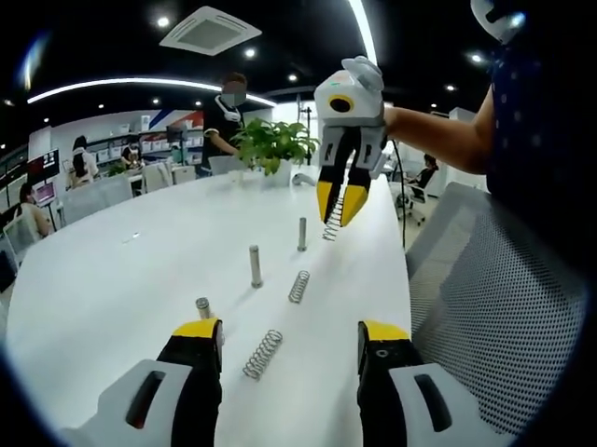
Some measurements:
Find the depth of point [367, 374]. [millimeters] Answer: 66 millimeters
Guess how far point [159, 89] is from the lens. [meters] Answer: 2.859 meters
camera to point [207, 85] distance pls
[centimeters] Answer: 309.0 centimeters
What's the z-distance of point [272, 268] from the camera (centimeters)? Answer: 29.5 centimeters
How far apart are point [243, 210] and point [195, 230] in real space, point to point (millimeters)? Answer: 169 millimeters
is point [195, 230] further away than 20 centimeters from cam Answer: yep
